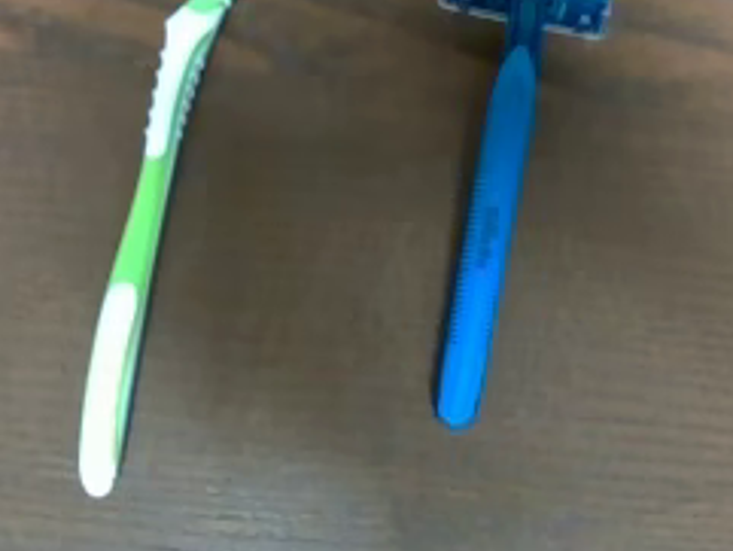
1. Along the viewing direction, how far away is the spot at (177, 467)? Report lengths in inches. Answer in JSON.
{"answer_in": 9.5}
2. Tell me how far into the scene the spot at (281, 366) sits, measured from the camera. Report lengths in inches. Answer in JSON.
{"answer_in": 9.6}
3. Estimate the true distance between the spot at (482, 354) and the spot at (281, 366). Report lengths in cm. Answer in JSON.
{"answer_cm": 4.9}
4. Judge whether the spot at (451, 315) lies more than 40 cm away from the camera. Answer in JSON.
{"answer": false}
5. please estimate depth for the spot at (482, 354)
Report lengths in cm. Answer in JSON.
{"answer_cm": 23.4}
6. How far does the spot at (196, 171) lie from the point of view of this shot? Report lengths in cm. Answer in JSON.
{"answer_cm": 25.3}
